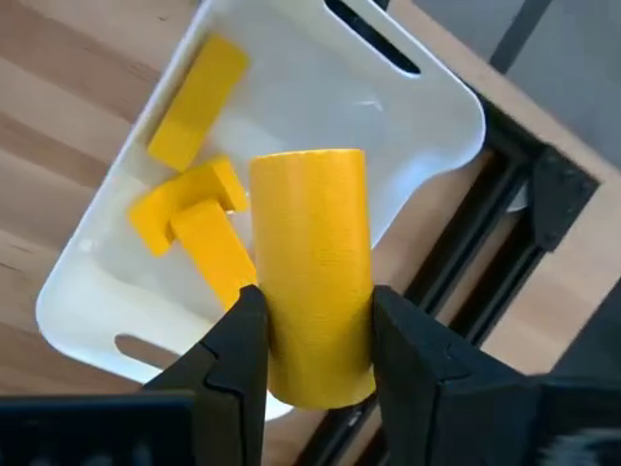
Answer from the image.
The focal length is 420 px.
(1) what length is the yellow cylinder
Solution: approx. 56 millimetres
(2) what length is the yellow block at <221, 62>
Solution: approx. 73 millimetres
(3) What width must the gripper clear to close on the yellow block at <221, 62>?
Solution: approx. 24 millimetres
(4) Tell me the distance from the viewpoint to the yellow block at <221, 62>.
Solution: approx. 223 millimetres
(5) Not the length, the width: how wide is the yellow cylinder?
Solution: approx. 25 millimetres
